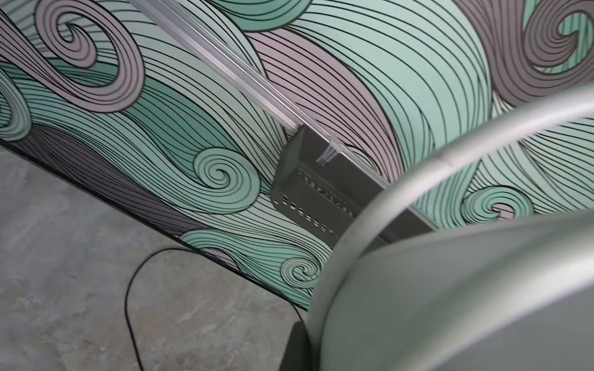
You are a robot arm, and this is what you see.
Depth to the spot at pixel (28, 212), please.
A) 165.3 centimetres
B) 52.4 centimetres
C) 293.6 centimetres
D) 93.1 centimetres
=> B
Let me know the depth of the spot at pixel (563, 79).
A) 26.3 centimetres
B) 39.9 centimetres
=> B
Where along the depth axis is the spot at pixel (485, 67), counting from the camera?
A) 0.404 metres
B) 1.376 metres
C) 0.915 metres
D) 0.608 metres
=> A
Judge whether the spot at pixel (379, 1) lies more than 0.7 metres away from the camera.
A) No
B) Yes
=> A
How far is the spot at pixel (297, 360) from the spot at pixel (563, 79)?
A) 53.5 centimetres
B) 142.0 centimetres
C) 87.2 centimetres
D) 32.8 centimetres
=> A
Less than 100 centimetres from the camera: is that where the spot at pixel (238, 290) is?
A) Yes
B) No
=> A
